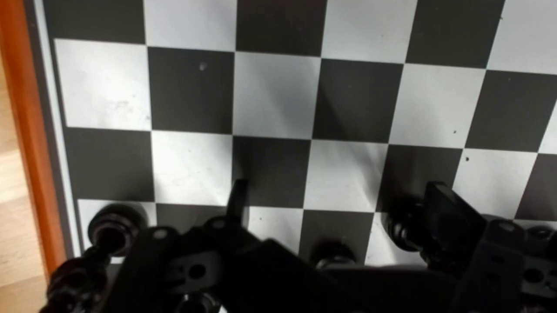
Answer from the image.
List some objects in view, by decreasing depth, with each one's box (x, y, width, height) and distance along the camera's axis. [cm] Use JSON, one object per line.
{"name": "black chess piece", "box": [309, 240, 47, 30], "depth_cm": 17.9}
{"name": "chessboard", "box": [34, 0, 523, 266], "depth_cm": 15.9}
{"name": "black chess piece", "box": [40, 203, 107, 110], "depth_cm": 12.8}

